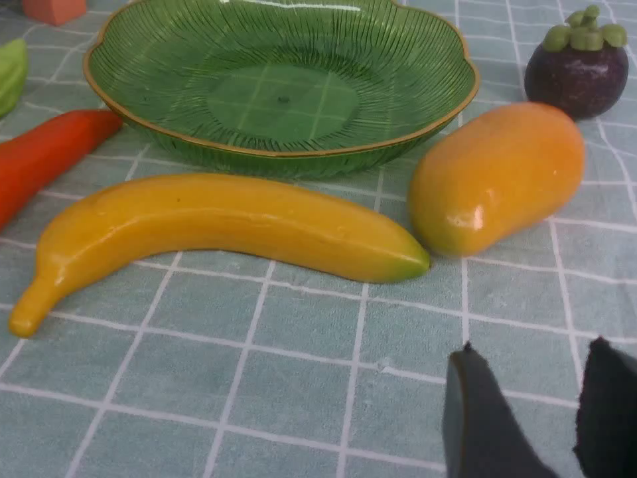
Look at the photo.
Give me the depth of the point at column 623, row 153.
15.7 in

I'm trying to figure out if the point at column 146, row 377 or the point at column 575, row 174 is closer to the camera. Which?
The point at column 146, row 377

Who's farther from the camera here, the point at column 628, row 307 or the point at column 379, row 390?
The point at column 628, row 307

